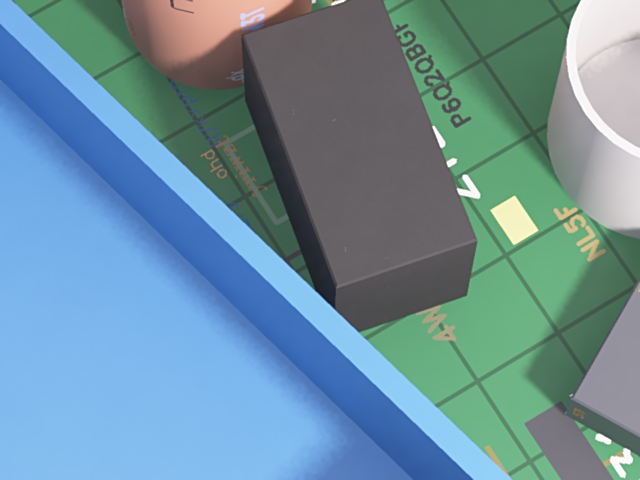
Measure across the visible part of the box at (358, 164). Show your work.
Real size ≈ 11.6 cm
Endpoints: (303, 14), (414, 313)
Size in pixels = √((414 − 303)² + (313 − 14)²) = 319 px
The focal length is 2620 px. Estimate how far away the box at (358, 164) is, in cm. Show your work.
Depth = focal length × real size ÷ size in pixels = 2620 × 11.6 ÷ 319 = 95.3 cm
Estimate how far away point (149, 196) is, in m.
0.924
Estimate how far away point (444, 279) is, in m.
0.923
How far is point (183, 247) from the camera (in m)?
0.942
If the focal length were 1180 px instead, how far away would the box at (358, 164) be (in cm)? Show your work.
Depth = focal length × real size ÷ size in pixels = 1180 × 11.6 ÷ 319 = 42.9 cm
